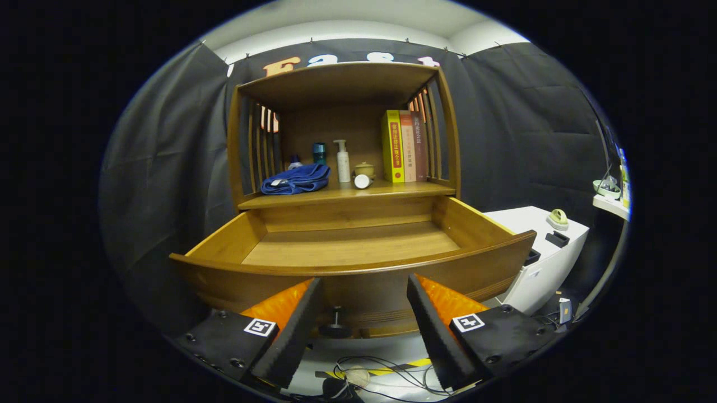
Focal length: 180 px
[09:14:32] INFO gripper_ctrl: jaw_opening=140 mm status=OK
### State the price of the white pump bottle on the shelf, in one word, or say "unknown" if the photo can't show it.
Unknown

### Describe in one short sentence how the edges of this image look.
The edges are black and curved, as if shot through a fisheye lens.

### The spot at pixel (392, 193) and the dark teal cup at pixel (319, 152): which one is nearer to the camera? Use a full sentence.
Between the spot at pixel (392, 193) and the dark teal cup at pixel (319, 152), the one that comes first in depth is the spot at pixel (392, 193).

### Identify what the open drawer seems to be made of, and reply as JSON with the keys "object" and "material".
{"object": "open drawer", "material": "wood"}

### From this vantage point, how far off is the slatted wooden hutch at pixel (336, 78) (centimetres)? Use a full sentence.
From the look of it, the slatted wooden hutch at pixel (336, 78) is 40.5 centimetres from the camera.

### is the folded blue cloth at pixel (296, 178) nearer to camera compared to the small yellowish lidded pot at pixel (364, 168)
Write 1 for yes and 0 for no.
1

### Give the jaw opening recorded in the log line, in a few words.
140 mm

